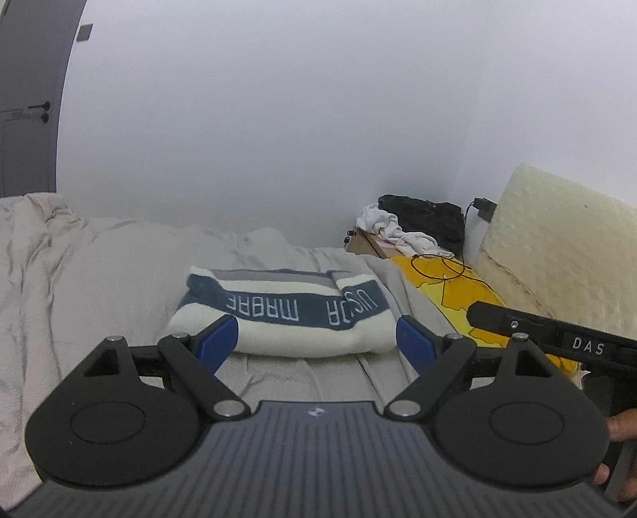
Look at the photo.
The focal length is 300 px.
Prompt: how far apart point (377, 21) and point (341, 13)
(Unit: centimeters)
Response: 16.5 cm

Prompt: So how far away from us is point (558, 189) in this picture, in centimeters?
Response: 71.5 cm

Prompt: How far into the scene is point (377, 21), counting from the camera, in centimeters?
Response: 101.0 cm

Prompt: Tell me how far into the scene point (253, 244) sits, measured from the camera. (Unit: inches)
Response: 35.3 in

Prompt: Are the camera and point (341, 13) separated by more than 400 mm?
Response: yes

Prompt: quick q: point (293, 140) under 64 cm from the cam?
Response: no

